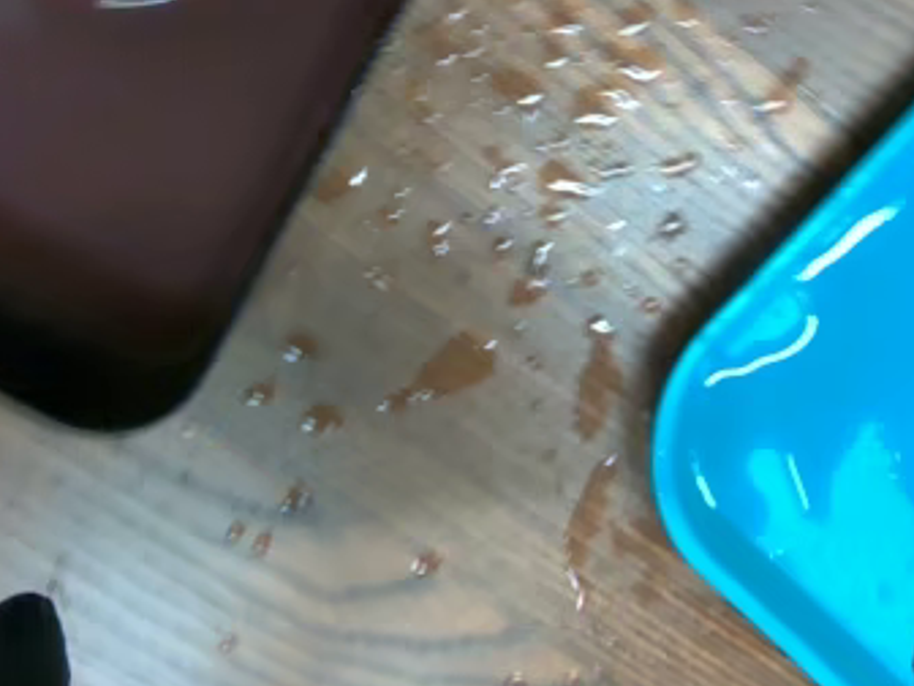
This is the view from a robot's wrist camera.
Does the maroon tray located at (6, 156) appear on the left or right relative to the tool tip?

left

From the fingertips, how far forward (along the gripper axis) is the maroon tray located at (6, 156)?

approx. 0.139 m

